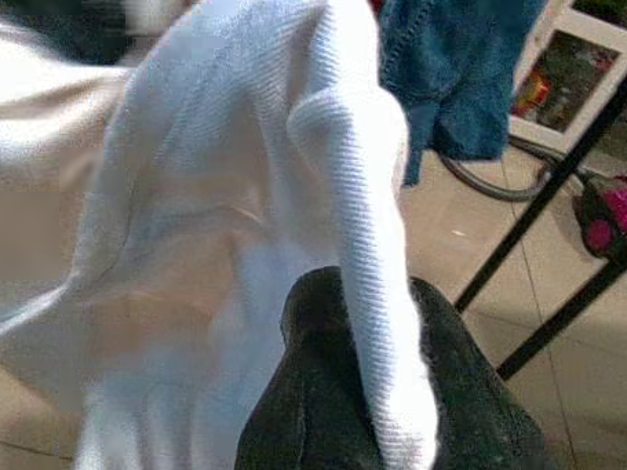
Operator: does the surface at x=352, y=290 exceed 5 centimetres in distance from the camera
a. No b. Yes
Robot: b
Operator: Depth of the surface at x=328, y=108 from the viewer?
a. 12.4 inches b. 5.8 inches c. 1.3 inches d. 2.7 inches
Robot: d
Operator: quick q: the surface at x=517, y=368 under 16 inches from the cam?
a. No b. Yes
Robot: a
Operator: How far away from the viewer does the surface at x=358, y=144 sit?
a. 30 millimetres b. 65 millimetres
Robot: b
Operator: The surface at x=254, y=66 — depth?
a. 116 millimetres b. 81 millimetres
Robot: b
